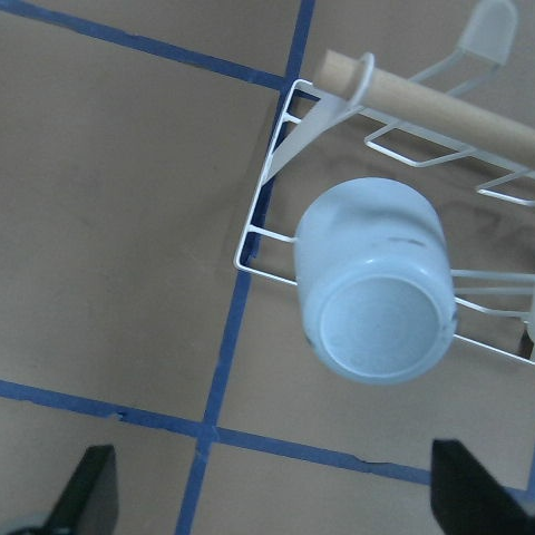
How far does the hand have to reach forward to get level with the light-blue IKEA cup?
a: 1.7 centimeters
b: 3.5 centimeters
b
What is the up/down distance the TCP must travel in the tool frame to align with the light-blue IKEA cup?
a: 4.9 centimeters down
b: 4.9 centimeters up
b
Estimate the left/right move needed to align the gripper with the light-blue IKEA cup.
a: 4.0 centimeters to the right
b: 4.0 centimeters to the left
a
